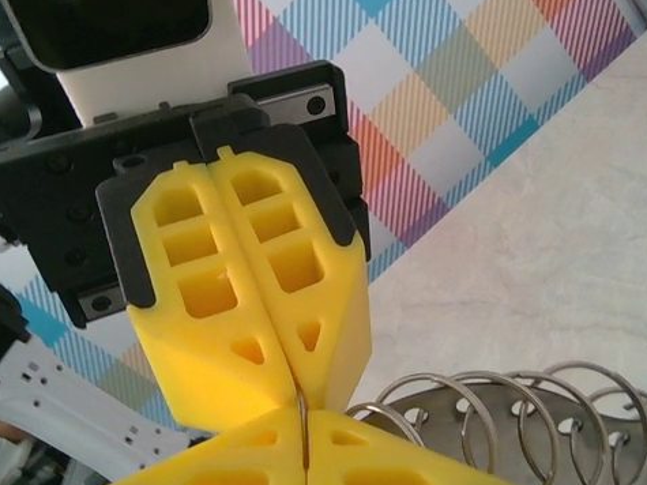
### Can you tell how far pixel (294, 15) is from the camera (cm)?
66.9 cm

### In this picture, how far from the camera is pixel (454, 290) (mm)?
631 mm

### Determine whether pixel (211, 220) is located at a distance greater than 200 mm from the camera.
nope

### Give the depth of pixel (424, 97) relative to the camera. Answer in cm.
74.3 cm

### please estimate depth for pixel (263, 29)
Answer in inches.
26.3 in

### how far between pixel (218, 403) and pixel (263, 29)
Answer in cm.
64.2 cm

